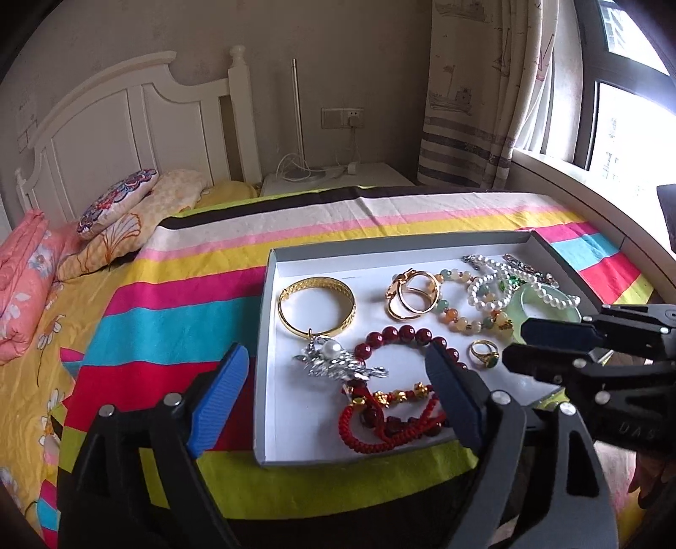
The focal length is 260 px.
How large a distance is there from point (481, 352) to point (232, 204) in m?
0.39

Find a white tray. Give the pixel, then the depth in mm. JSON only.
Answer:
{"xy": [263, 338], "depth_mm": 149}

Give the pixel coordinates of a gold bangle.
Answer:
(317,304)

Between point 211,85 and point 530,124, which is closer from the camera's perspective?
point 530,124

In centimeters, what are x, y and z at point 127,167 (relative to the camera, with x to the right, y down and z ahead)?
(-87.7, -46.1, 75.2)

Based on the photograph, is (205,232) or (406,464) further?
(205,232)

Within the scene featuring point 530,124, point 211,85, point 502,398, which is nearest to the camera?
point 502,398

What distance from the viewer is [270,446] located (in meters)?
0.10

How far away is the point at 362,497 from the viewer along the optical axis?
98 mm

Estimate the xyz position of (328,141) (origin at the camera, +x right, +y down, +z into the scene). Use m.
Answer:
(-0.034, -0.541, 0.934)

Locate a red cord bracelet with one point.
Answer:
(380, 418)

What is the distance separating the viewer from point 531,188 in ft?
1.65

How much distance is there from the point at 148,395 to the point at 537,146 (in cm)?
99.6

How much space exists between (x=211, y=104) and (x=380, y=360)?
1.01 meters

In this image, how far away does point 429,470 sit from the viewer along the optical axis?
10.6 centimetres

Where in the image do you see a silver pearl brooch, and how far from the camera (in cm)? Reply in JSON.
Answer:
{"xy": [333, 358], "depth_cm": 15.1}

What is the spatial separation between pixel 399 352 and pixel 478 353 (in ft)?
0.18

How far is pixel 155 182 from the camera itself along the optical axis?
0.71m

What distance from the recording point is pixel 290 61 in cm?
70.1

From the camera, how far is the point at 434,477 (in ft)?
0.34

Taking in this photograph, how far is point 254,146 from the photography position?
857mm
